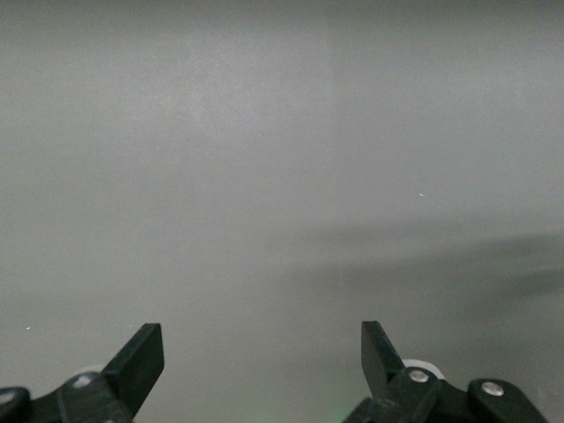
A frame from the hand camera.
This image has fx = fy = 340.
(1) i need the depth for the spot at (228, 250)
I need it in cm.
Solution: 57.5 centimetres
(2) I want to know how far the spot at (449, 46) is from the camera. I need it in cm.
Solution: 50.9 centimetres
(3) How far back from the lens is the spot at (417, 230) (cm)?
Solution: 56.4 centimetres
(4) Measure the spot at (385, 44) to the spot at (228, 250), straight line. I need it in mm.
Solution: 405 millimetres
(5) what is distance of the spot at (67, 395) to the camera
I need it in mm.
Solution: 99 millimetres
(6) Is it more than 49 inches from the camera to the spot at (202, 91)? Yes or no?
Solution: no
